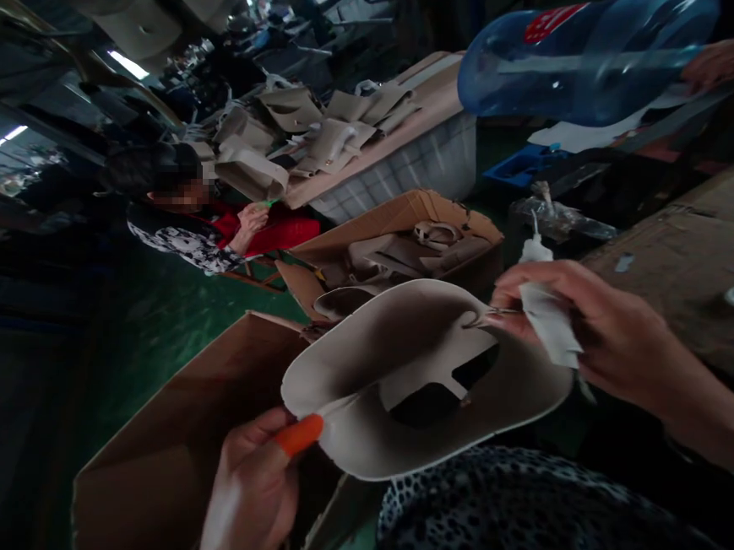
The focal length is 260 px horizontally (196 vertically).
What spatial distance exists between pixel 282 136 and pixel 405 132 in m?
0.866

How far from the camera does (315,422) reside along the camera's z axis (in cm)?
22.5

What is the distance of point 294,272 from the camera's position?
40.33 inches

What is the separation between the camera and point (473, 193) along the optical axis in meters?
1.279

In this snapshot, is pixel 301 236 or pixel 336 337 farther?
pixel 301 236

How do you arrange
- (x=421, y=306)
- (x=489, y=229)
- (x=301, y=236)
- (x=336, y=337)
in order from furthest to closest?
1. (x=301, y=236)
2. (x=489, y=229)
3. (x=421, y=306)
4. (x=336, y=337)

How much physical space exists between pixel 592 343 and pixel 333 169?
87.1cm

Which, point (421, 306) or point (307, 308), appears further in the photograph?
point (307, 308)

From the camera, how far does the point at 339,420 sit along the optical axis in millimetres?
243

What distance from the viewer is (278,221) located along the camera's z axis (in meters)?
0.992

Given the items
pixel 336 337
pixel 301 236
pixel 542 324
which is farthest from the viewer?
pixel 301 236

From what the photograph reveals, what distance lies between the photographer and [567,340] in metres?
0.175

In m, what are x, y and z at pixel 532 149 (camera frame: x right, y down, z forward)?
(0.698, -0.704, 1.109)

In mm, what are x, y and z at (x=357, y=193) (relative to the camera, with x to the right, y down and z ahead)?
(-35, -396, 936)

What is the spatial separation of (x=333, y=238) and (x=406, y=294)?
2.668 ft

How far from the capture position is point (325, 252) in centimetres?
110.1

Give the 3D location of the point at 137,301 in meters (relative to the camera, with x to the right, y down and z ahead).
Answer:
(-1.717, 0.261, 1.898)

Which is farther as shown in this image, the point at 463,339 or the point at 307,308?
the point at 307,308

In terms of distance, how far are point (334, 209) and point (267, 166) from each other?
289mm

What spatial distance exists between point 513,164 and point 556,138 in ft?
0.637

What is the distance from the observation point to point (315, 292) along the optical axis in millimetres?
990

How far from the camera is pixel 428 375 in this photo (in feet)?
1.270

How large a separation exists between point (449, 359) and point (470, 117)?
1.003m
